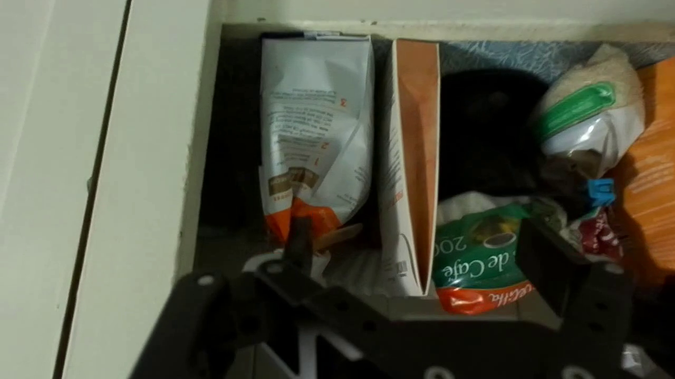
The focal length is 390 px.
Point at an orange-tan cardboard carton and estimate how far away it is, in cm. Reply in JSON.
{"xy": [418, 132], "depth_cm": 23.2}
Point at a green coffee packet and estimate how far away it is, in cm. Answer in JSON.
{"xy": [477, 249], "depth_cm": 24.4}
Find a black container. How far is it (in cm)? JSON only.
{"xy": [482, 126], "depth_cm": 30.3}
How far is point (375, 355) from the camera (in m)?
0.07
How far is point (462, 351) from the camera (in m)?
0.09
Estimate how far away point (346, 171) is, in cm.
23.7
